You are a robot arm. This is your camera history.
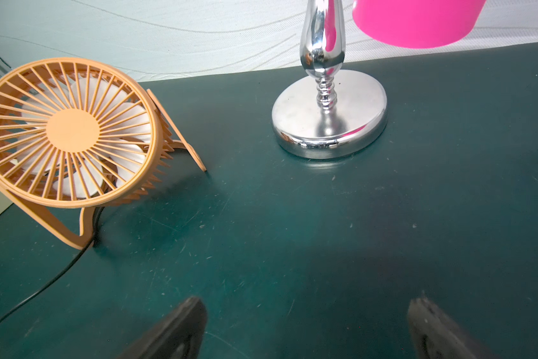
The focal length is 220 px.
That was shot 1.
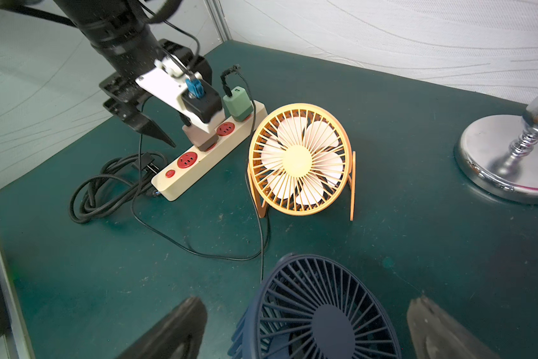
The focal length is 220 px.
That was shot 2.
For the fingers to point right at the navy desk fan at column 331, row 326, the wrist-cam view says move down.
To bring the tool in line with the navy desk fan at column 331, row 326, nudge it right.
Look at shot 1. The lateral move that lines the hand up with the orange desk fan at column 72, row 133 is 21 cm to the left.
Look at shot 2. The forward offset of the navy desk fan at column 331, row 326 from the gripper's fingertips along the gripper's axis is 4 cm.
